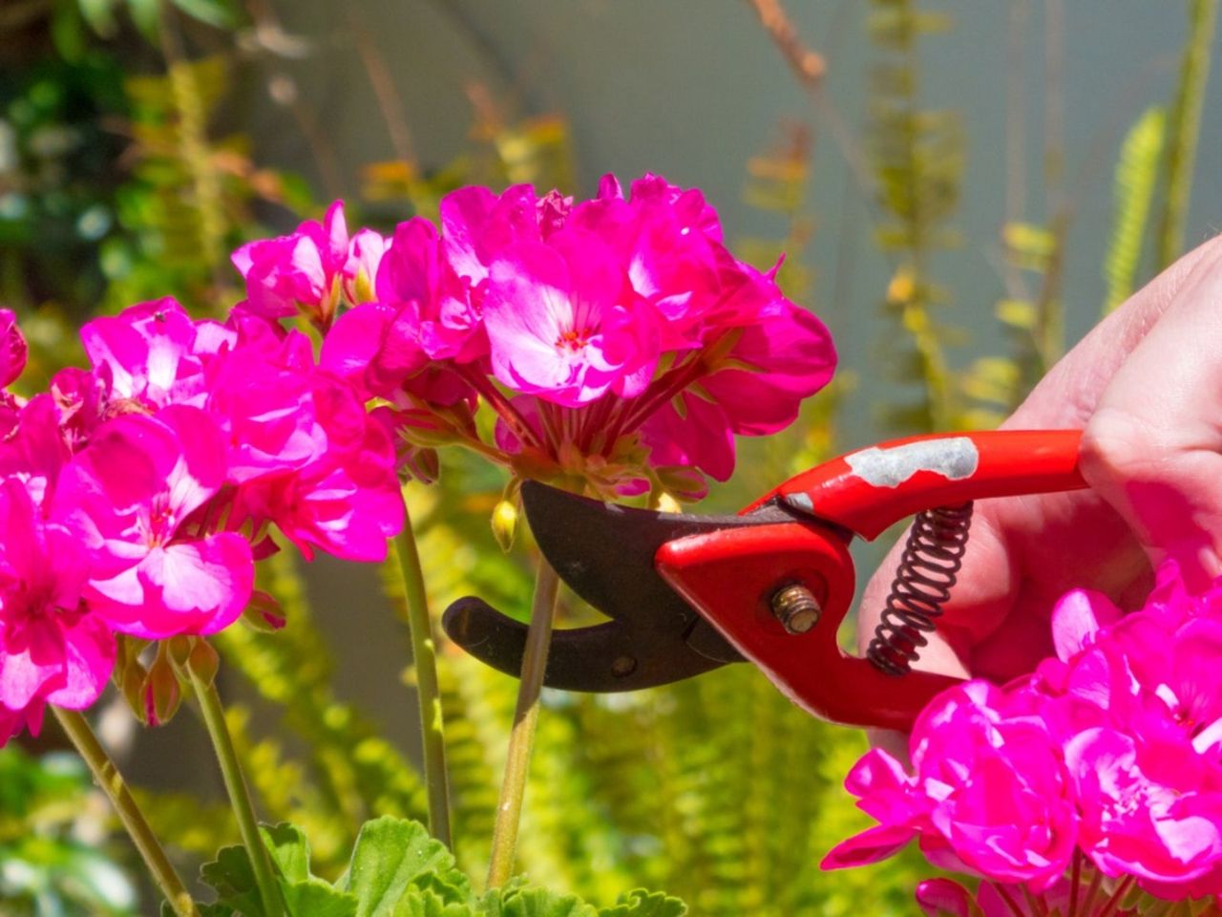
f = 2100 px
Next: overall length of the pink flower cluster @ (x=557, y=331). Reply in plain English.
I'd say 11.2cm.
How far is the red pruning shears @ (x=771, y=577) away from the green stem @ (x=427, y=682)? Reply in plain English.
That's roughly 7.6cm.
